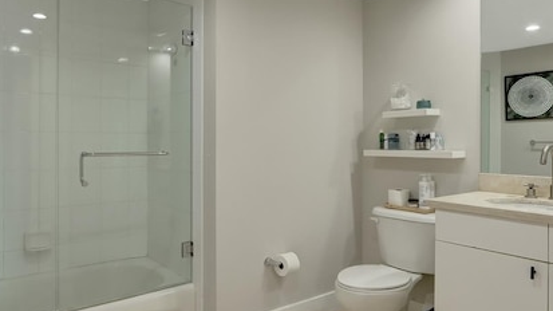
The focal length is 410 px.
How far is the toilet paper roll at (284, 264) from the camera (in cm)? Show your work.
Endpoints: (273, 264), (300, 264)
Real size ≈ 16.9 cm
Size in the image = 300 − 273 = 27 px
Distance = focal length × real size ÷ size in the image = 410 × 16.9 ÷ 27 = 256.6 cm
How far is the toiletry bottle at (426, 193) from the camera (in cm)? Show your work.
Endpoints: (426, 173), (426, 207)
Real size ≈ 21.0 cm
Size in the image = 207 − 173 = 34 px
Distance = focal length × real size ÷ size in the image = 410 × 21.0 ÷ 34 = 253.2 cm
